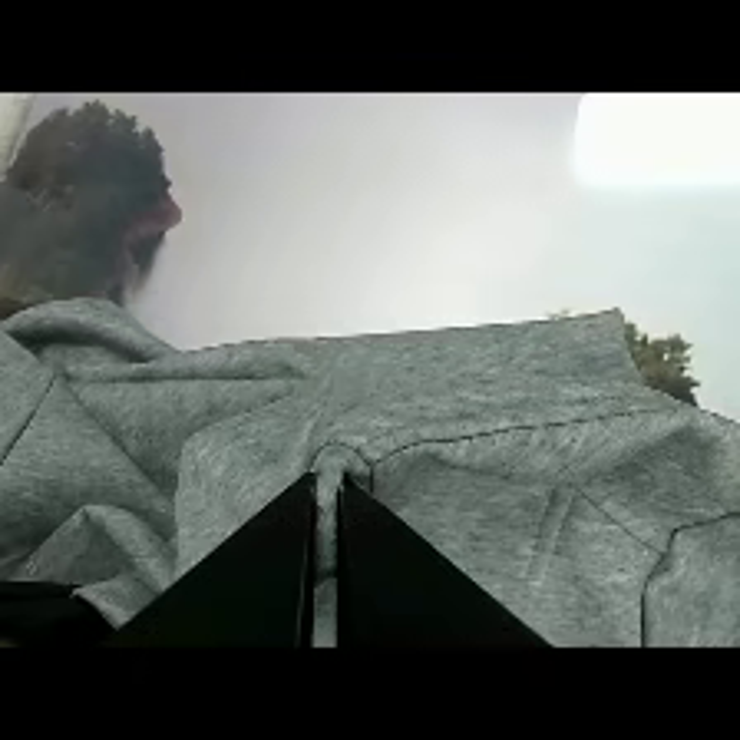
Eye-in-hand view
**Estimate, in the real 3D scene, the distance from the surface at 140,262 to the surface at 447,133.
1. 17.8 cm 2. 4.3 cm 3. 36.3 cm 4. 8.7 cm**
1. 17.8 cm

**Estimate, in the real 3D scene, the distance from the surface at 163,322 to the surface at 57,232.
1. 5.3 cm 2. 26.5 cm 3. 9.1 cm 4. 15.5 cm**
3. 9.1 cm

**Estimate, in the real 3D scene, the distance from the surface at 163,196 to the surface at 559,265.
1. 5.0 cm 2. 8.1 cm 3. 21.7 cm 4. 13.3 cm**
3. 21.7 cm

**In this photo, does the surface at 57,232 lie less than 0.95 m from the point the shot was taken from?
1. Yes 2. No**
1. Yes

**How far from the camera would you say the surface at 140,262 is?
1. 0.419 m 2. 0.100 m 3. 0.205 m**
1. 0.419 m

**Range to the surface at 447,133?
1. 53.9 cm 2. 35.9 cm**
2. 35.9 cm

